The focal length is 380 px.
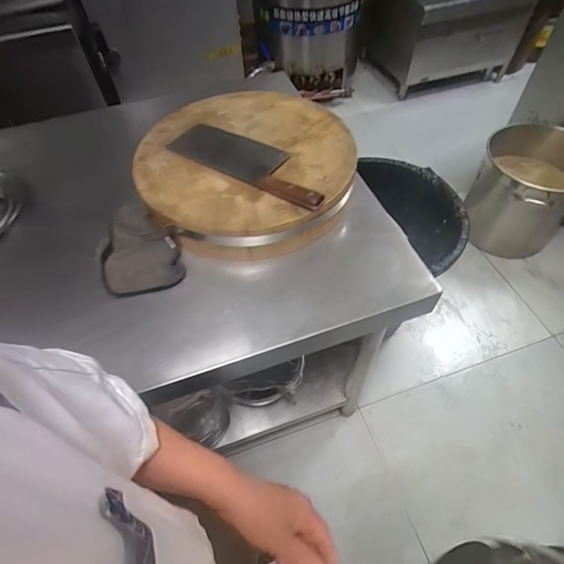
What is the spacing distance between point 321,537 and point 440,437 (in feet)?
3.63

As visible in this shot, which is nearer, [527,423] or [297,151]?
[297,151]

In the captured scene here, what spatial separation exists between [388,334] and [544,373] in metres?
0.56

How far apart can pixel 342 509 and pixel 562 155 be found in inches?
64.57

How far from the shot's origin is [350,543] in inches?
46.09

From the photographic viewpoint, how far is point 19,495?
7.32 inches

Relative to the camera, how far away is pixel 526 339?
4.935ft

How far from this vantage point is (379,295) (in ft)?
2.11

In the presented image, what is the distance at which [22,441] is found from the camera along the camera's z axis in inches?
7.92

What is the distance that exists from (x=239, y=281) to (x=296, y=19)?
6.963 ft

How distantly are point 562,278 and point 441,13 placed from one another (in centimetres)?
152.1

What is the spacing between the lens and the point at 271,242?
674mm

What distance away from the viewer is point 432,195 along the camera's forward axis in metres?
1.26

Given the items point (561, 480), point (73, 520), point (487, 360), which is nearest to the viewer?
point (73, 520)

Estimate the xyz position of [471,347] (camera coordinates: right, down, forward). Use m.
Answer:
(0.753, 0.261, 1.524)

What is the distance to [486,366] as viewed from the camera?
4.846ft

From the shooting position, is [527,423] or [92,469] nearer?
[92,469]

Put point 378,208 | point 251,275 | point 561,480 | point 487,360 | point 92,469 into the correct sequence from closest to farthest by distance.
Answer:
point 92,469 < point 251,275 < point 378,208 < point 561,480 < point 487,360

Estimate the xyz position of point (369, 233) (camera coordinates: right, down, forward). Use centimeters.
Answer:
(16.9, -9.4, 73.8)

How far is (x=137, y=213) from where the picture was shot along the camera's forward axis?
0.71 metres

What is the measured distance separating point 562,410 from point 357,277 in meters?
1.16

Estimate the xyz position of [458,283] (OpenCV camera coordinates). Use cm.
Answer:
(76.7, 0.6, 166.4)

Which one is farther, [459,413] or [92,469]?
[459,413]
